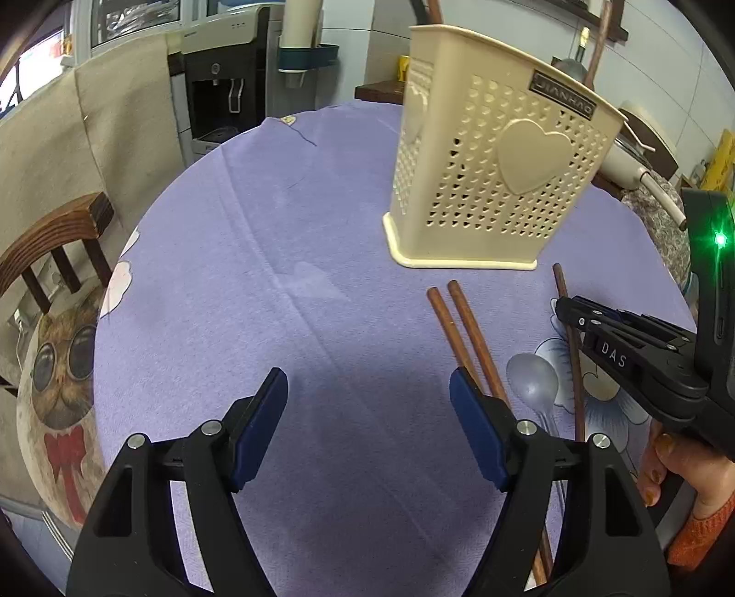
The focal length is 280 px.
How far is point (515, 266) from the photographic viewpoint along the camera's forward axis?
208 millimetres

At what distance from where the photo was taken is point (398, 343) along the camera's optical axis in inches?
6.21

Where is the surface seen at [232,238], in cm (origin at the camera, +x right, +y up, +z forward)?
(-10.2, 4.4, 19.3)

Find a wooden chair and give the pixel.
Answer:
[51, 248]

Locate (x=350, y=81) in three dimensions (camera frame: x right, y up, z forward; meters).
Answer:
(-0.052, 0.646, 0.667)

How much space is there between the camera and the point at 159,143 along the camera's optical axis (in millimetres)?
591

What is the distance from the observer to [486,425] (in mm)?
74

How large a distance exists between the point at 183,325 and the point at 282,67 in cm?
68.4

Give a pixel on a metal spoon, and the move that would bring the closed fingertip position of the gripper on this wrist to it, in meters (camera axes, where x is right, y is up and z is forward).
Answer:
(536, 380), offset (0.107, -0.018, 0.020)

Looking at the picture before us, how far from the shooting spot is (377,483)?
11.0cm

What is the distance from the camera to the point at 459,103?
4.11 inches

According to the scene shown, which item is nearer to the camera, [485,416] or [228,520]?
[228,520]

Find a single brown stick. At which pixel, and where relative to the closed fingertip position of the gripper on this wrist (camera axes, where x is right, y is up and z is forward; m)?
[576,375], offset (0.148, -0.021, 0.023)

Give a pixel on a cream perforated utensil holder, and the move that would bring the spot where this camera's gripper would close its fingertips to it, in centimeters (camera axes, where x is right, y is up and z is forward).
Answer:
[495,183], offset (7.5, 10.2, 1.4)

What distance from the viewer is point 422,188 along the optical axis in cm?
14.9

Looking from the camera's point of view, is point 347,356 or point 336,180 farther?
point 336,180

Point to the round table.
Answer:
(275, 257)

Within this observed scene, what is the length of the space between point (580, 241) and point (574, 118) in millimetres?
209

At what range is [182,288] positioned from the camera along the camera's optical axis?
161mm

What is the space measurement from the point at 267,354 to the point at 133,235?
0.609ft

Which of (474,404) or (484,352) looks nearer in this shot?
(474,404)

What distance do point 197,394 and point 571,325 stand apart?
24.2 centimetres
